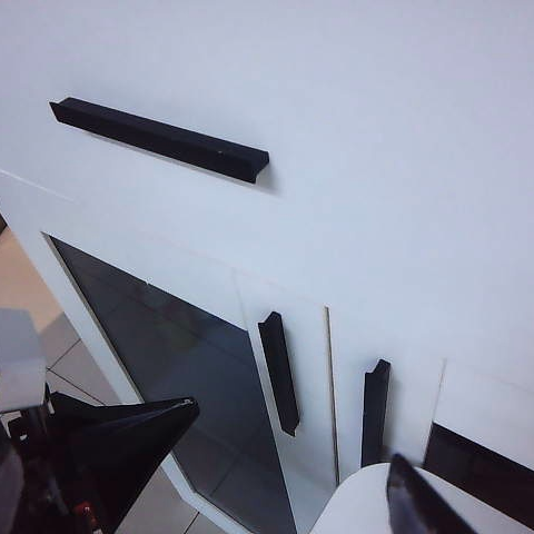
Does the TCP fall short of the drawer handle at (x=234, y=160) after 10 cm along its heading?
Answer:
Yes.
